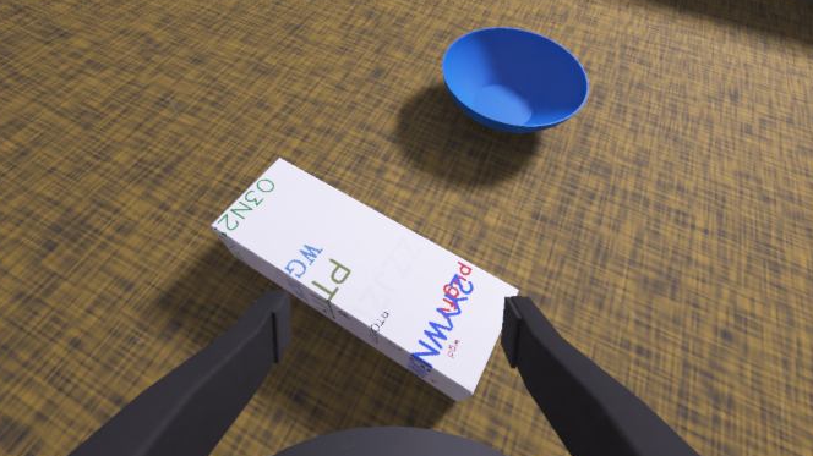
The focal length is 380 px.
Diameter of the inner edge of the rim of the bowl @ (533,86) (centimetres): 11.3
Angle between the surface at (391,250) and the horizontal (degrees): 0
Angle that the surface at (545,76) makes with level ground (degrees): 45
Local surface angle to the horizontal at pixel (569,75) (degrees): 59
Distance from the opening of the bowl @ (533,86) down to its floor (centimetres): 3.6
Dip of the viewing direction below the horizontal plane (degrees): 62
